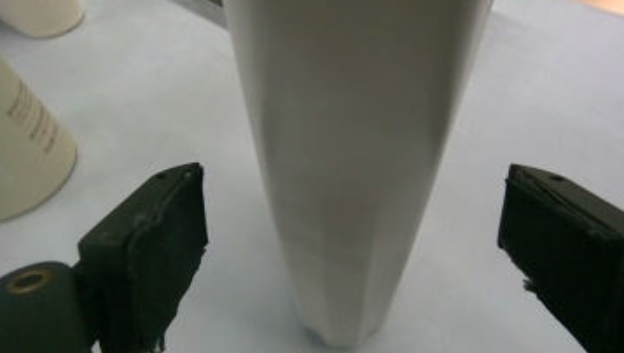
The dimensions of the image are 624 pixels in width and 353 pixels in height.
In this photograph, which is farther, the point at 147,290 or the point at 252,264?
the point at 252,264

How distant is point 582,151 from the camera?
24.0 centimetres

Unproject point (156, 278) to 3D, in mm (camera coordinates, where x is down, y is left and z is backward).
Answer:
(20, 30, -74)

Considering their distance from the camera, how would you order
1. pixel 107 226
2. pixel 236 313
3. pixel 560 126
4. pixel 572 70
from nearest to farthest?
pixel 107 226 → pixel 236 313 → pixel 560 126 → pixel 572 70

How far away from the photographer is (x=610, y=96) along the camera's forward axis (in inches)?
10.42

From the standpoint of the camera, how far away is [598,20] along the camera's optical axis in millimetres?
314

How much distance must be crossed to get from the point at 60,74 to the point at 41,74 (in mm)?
17

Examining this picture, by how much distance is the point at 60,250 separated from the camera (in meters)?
0.222

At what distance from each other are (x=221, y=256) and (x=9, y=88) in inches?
5.75

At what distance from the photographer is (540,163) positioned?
23.6 cm

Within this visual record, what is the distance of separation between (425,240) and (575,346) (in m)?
0.083

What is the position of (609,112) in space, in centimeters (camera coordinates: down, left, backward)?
(-4.4, -20.7, -25.7)

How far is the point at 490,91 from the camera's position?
273mm

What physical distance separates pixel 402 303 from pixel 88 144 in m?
0.233

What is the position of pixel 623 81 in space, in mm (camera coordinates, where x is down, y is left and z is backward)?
(-71, -231, -273)

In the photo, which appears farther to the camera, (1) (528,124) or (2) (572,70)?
(2) (572,70)

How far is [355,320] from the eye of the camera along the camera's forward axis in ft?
0.515

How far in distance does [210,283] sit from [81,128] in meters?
0.163

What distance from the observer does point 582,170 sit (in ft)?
0.760

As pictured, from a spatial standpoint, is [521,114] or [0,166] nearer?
[0,166]

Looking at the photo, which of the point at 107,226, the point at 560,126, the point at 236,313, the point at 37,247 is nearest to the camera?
the point at 107,226

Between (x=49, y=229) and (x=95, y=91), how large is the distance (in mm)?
121

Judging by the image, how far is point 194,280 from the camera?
0.207m
